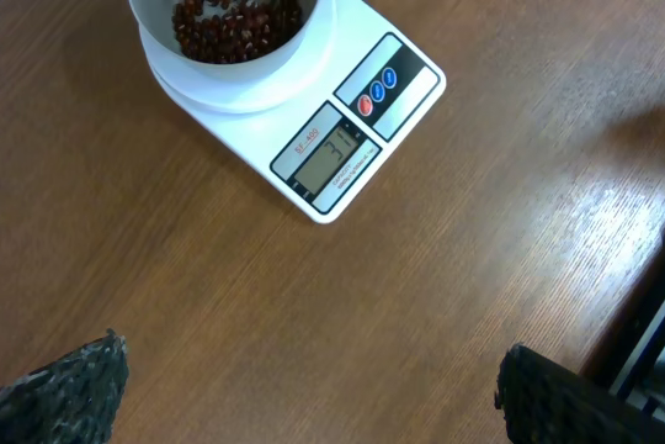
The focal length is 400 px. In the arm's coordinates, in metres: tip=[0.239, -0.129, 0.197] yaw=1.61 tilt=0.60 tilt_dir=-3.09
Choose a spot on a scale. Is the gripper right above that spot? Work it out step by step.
Scale: pixel (314, 119)
Where the gripper would land: (321, 306)
Gap right in the picture: about -0.006 m
Gap up in the picture: about 0.137 m
Picture right, in the arm's axes = (cos(yaw), sin(yaw)) = (cos(1.61), sin(1.61)) = (-0.039, 0.999)
Picture up, in the arm's axes = (-sin(yaw), cos(yaw)) = (-0.999, -0.039)
Move = gap right * picture right + gap up * picture up = -0.006 * (-0.039, 0.999) + 0.137 * (-0.999, -0.039) = (-0.137, -0.011) m
Target = tip + move = (0.239, -0.129) + (-0.137, -0.011) = (0.102, -0.140) m
Distance to move = sqrt((-0.137)^2 + (-0.011)^2) = 0.137 m
Lined up (within 0.02 m)? 0.137 >= 0.02, so no
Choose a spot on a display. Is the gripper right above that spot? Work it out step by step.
Display: pixel (339, 146)
Where the gripper would land: (321, 306)
Gap right in the picture: about 0.013 m
Gap up in the picture: about 0.119 m
Picture right, in the arm's axes = (cos(yaw), sin(yaw)) = (cos(1.61), sin(1.61)) = (-0.039, 0.999)
Picture up, in the arm's axes = (-sin(yaw), cos(yaw)) = (-0.999, -0.039)
Move = gap right * picture right + gap up * picture up = 0.013 * (-0.039, 0.999) + 0.119 * (-0.999, -0.039) = (-0.119, 0.008) m
Target = tip + move = (0.239, -0.129) + (-0.119, 0.008) = (0.120, -0.121) m
Distance to move = sqrt((-0.119)^2 + 0.008^2) = 0.119 m
Lined up (within 0.02 m)? 0.119 >= 0.02, so no
